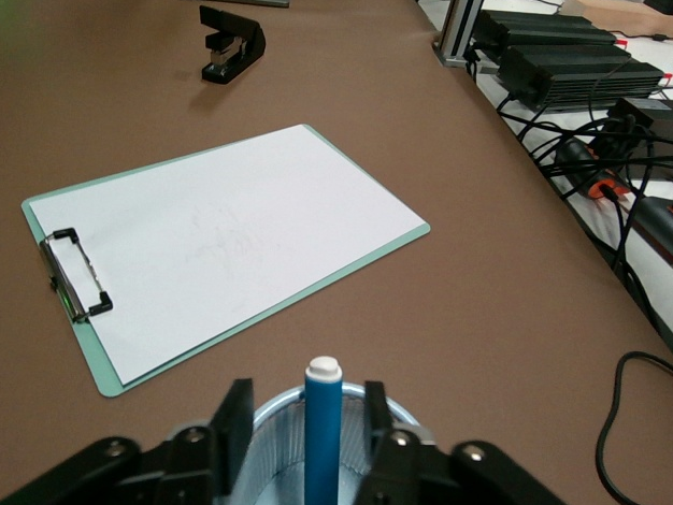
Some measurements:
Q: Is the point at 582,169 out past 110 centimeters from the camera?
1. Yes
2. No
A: 2
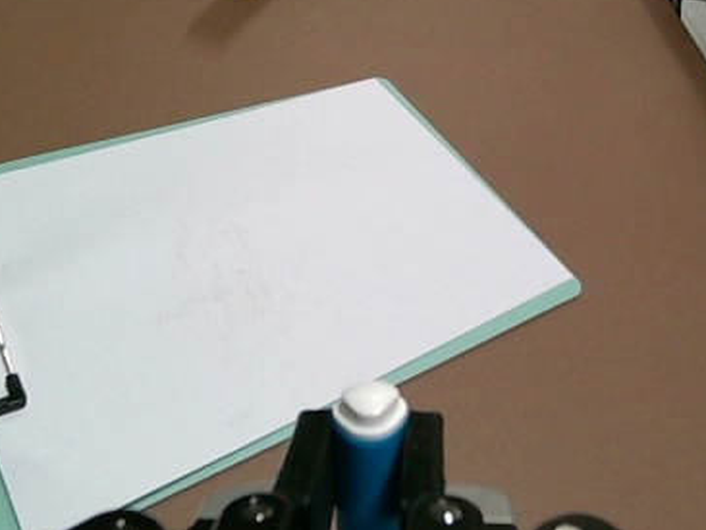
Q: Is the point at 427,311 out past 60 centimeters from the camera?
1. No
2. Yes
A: 1
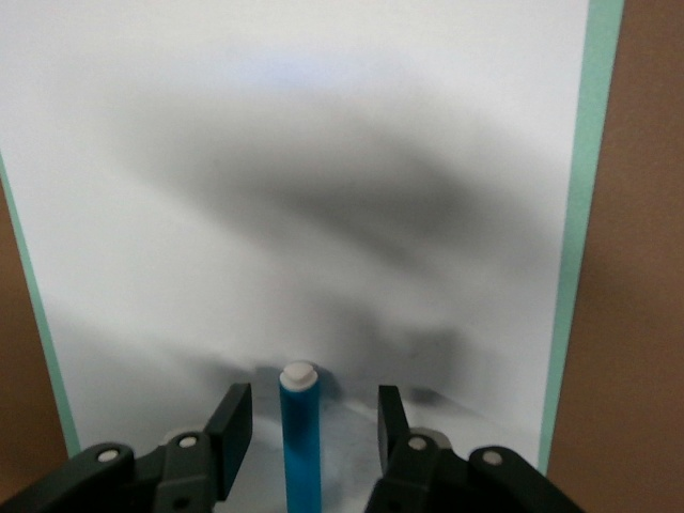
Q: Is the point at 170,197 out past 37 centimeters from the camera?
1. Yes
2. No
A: 2
